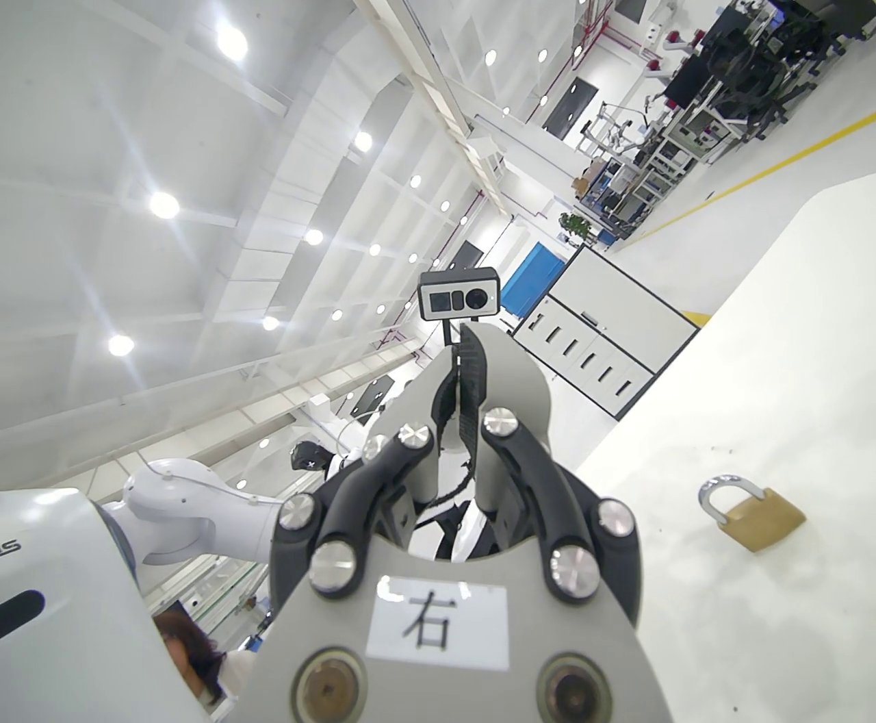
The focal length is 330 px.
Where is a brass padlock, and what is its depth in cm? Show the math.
Position in the image: (753, 516)
Endpoints: (705, 481), (785, 537)
Span in the image = √((785 − 705)² + (537 − 481)²) = 98 px
Actual span ≈ 6.6 cm
Distance = focal length × actual span / span in the image = 330 × 6.6 / 98 = 22.2 cm
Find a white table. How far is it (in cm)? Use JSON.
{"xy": [787, 354], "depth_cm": 30.1}
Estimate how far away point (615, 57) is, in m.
5.401
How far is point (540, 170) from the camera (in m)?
5.031
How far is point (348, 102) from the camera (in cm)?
326.9
